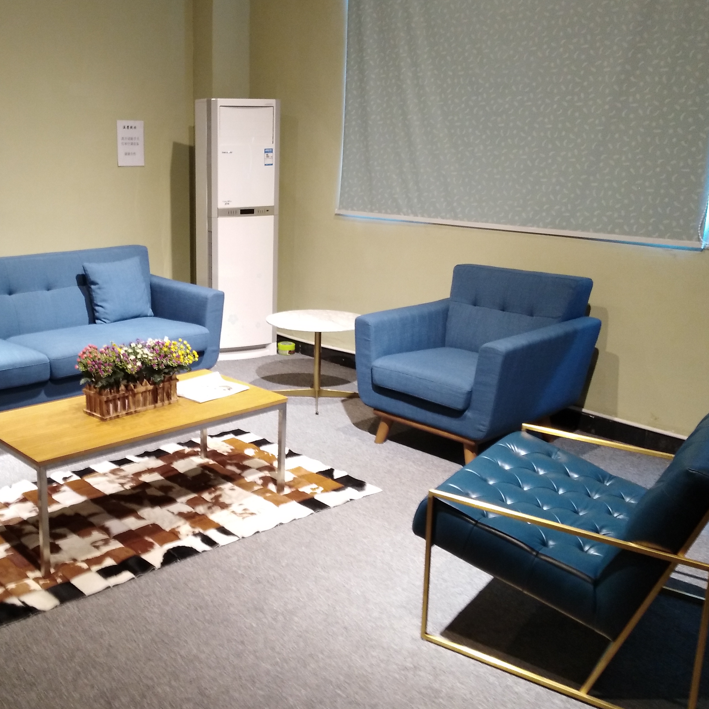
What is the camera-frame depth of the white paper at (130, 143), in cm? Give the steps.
Edges: (130, 120), (131, 165)
Real span parallel to the image plane: about 31.9 cm
Apparent span = sqrt((131 - 130)^2 + (165 - 120)^2) = 45 px
Focal length: about 830 px
Distance from the camera = focal length * real span / apparent span = 830 * 31.9 / 45 = 588.4 cm
